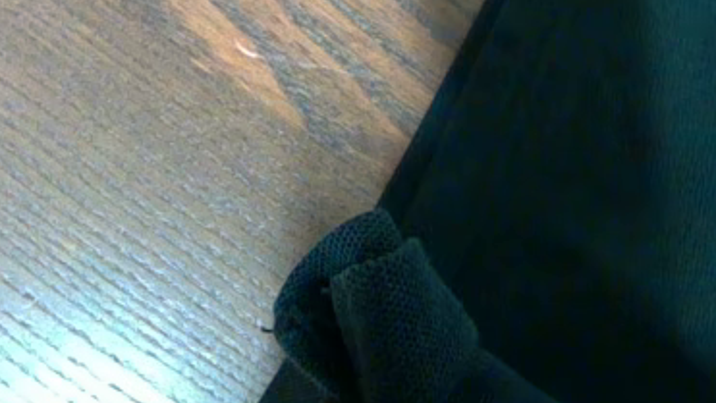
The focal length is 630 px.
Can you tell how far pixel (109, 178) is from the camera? 16.0 centimeters.
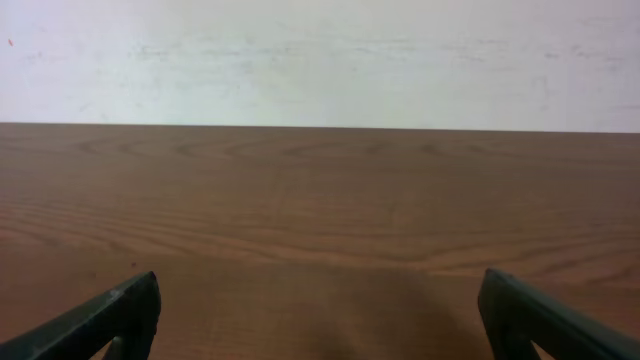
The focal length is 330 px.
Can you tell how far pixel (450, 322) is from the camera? 26.8 centimeters.
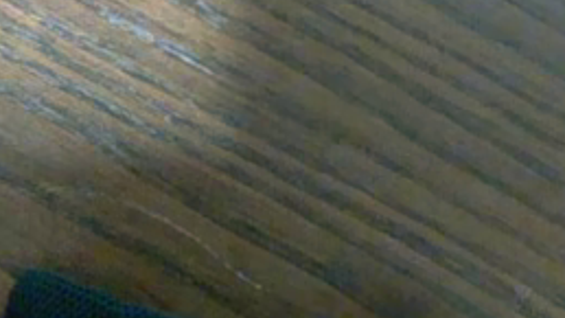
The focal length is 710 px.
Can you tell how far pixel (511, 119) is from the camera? 11.6 centimeters.
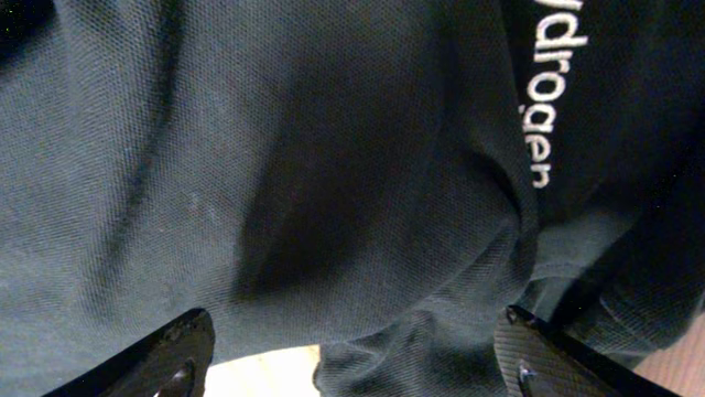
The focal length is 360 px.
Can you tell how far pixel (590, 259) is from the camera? 12.1 centimeters.
